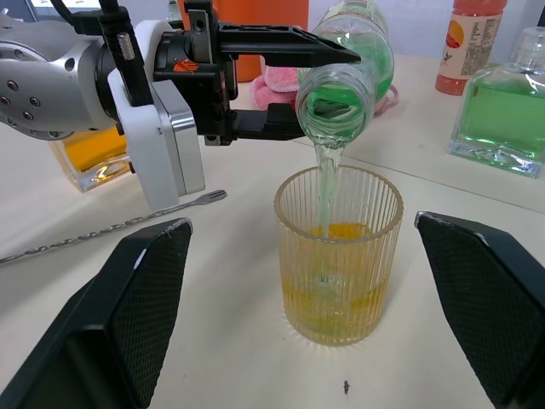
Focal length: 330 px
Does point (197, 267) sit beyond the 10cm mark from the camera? Yes
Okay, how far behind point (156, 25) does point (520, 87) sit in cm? by 13.0cm
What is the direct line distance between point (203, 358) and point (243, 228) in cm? About 11.5cm, straight-line.
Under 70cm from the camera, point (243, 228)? Yes
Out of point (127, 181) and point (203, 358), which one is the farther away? The farther one is point (127, 181).
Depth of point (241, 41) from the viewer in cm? About 17.6cm.
